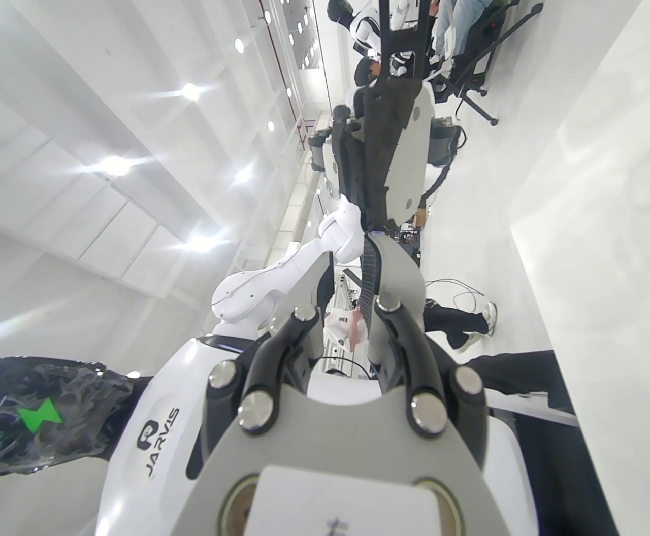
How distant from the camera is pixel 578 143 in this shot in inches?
11.75

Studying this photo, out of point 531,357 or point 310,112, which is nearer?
point 531,357

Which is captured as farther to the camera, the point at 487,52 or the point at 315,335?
the point at 487,52

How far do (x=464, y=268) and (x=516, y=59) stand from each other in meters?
1.807

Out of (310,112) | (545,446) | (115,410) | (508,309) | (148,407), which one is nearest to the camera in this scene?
(148,407)

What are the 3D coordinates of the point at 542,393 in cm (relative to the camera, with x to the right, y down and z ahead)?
(71.3, 51.7, 81.8)

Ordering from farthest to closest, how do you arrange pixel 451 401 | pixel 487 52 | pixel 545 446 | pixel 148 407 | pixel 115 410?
pixel 487 52 > pixel 545 446 > pixel 115 410 > pixel 148 407 > pixel 451 401

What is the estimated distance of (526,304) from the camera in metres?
1.447

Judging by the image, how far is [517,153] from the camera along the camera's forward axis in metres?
1.623

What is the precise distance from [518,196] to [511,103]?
6.244ft

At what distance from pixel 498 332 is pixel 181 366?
2047 mm

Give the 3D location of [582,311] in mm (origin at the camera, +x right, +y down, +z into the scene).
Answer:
(294, 75, 279)

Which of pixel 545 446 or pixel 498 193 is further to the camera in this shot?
pixel 498 193

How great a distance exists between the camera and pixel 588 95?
0.937ft

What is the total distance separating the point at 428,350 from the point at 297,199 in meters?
6.170

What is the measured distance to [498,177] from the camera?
186.1 centimetres

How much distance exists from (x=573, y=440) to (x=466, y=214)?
2331 millimetres

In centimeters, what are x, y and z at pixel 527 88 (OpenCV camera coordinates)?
(124.0, -110.1, 153.3)

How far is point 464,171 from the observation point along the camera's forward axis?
8.685 ft

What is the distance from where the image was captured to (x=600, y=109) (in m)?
0.269

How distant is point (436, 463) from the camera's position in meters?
0.051

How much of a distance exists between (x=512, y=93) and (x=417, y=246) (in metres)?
3.321

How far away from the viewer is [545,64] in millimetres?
1374
